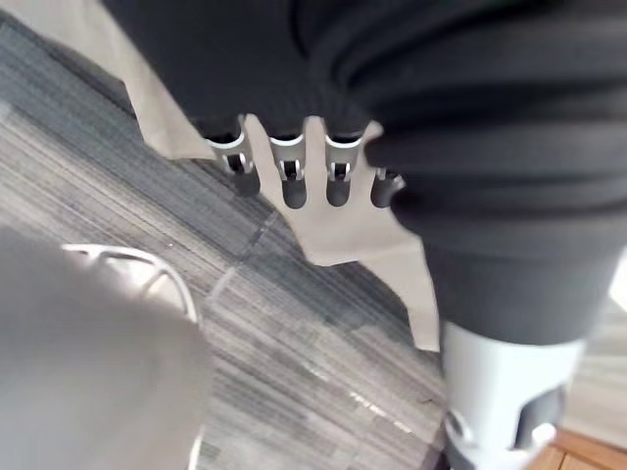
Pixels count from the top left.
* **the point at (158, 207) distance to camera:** 47.6 centimetres
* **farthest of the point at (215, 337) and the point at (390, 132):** the point at (215, 337)
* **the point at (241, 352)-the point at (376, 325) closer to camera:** the point at (241, 352)
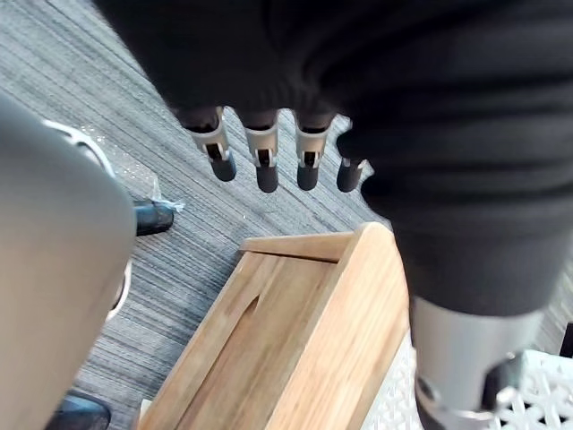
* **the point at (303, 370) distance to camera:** 20.1 centimetres
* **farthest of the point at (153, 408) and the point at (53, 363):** the point at (153, 408)
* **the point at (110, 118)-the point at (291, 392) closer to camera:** the point at (291, 392)
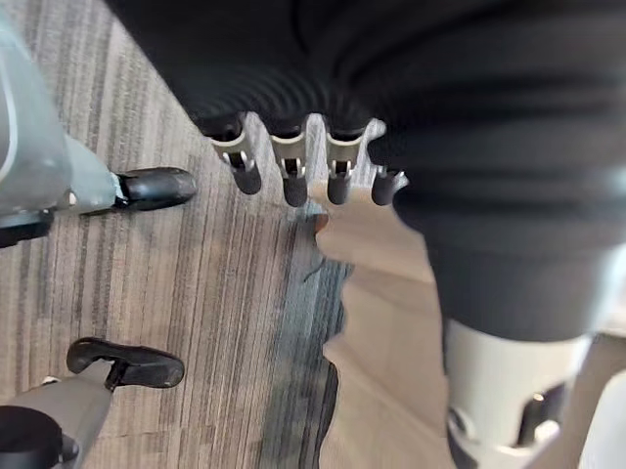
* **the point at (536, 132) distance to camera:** 4.4 centimetres
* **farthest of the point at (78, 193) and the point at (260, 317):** the point at (260, 317)
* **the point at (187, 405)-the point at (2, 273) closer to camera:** the point at (2, 273)
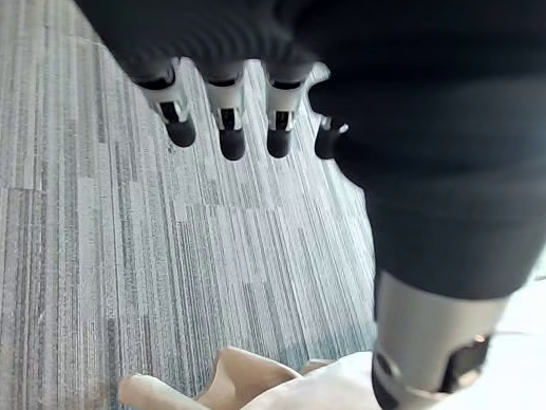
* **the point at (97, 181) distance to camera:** 62.9 centimetres
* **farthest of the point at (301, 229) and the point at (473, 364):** the point at (301, 229)
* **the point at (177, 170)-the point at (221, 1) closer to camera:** the point at (221, 1)
